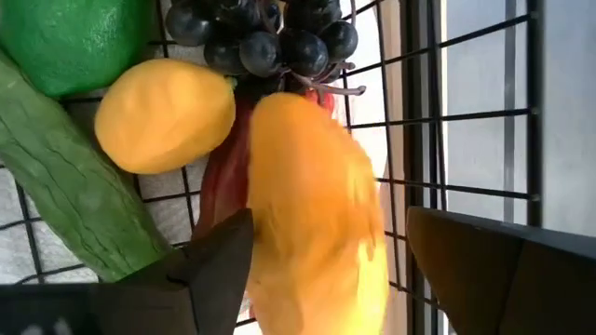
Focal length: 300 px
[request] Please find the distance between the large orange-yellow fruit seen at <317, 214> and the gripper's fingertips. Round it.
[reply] 0.01 m
